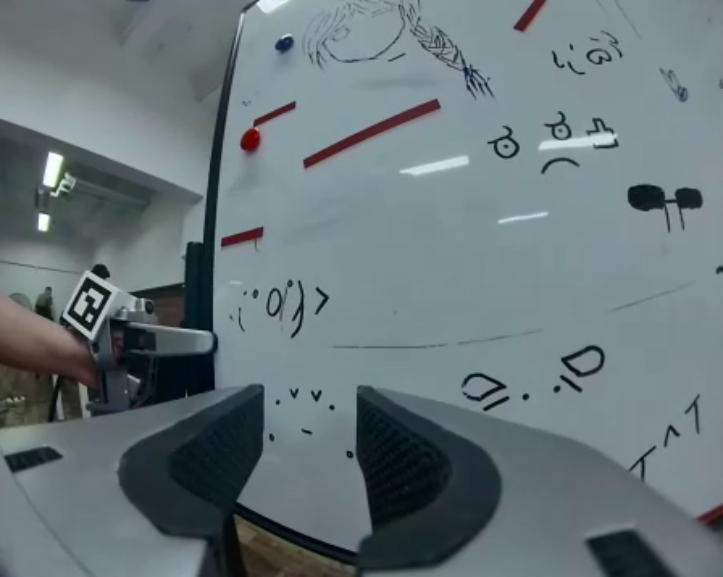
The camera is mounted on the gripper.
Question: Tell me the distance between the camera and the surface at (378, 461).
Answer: 3.8 inches

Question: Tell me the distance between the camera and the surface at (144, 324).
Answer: 7.5 inches

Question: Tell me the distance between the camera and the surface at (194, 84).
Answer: 61.3 inches

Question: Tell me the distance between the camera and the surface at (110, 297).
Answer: 6.7 inches

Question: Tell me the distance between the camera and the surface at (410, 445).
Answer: 3.1 inches

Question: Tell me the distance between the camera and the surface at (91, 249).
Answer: 97.6 inches

